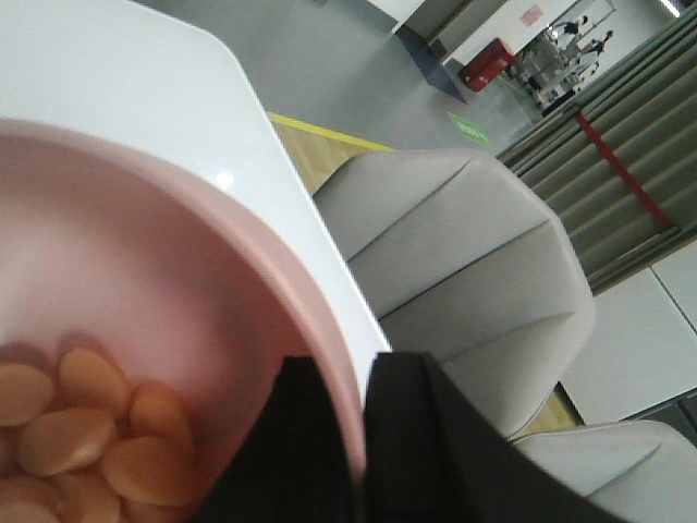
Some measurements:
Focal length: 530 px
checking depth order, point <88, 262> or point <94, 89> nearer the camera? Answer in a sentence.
Looking at point <88, 262> and point <94, 89>, what sits nearer the lens is point <88, 262>.

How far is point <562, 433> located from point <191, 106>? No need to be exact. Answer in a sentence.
The 3D distance between point <562, 433> and point <191, 106> comes to 0.65 meters.

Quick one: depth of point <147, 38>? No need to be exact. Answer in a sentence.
As far as I can tell, point <147, 38> is 0.65 meters from the camera.

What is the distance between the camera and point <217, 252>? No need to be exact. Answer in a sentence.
Along the camera's viewing axis, point <217, 252> is 0.14 meters out.

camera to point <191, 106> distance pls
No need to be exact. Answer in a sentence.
The z-distance from the camera to point <191, 106> is 0.63 meters.

